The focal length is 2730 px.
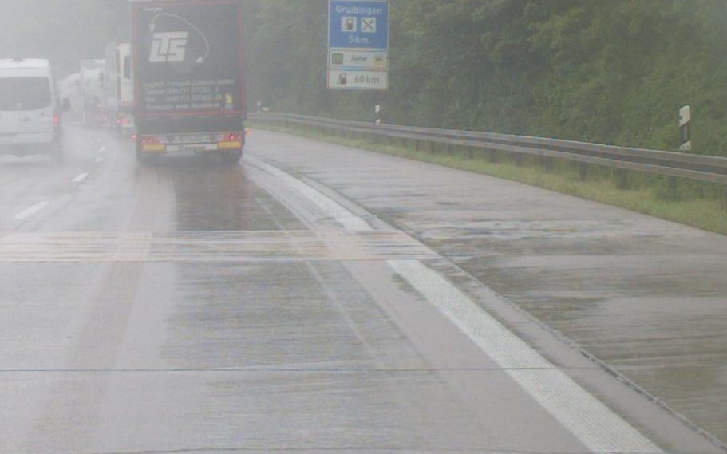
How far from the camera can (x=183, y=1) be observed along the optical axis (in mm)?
62035

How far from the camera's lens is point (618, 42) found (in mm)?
64027

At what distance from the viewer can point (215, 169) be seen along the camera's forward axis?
62355 millimetres

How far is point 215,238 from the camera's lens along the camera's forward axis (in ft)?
204

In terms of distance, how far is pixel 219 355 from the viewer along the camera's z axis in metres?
62.3

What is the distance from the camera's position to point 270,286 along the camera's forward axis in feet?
205

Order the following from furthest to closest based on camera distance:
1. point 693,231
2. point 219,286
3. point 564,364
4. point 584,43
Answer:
point 584,43
point 219,286
point 693,231
point 564,364

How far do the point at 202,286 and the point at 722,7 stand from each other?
46.2 feet

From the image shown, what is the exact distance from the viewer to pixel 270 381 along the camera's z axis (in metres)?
62.4

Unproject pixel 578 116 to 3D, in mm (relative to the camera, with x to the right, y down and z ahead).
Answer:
(5845, -2991, 74351)

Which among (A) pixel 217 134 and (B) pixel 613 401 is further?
(A) pixel 217 134

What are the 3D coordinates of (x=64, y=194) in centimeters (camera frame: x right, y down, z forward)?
(-681, -74, 6198)

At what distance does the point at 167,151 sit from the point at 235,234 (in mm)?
2446

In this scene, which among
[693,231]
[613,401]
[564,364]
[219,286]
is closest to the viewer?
[613,401]

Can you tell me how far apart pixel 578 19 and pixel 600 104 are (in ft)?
8.35

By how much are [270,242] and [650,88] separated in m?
9.68

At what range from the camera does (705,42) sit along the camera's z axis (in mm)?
58185

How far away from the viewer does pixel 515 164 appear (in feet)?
172

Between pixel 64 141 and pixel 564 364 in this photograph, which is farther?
pixel 64 141

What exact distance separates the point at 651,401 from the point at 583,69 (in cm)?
6089

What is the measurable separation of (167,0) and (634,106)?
11.5 metres

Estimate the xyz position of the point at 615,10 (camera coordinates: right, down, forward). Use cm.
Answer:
(649, -553, 7045)

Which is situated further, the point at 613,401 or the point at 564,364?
the point at 564,364
